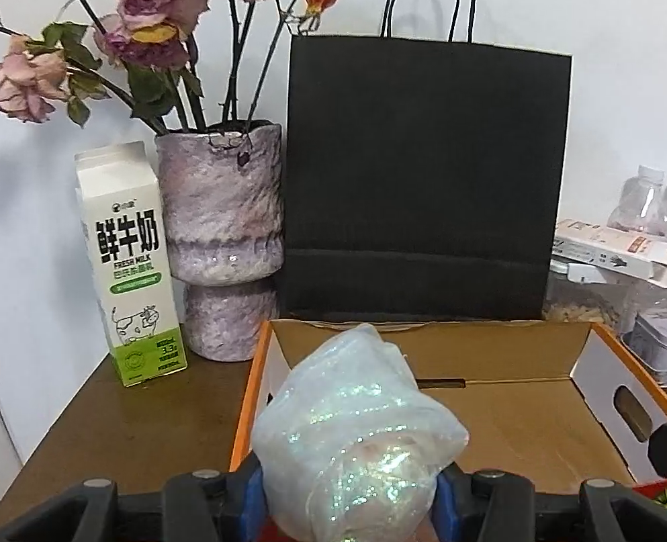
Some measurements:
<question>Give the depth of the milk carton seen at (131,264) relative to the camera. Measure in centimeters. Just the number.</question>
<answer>44.4</answer>
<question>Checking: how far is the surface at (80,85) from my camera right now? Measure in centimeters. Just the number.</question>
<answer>38.0</answer>
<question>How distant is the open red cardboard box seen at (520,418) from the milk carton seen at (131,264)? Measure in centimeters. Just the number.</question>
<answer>39.1</answer>
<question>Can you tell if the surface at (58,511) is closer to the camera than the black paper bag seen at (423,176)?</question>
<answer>Yep</answer>
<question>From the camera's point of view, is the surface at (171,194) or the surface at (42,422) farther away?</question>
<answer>surface at (42,422)</answer>
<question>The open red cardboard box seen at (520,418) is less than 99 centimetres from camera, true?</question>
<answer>Yep</answer>
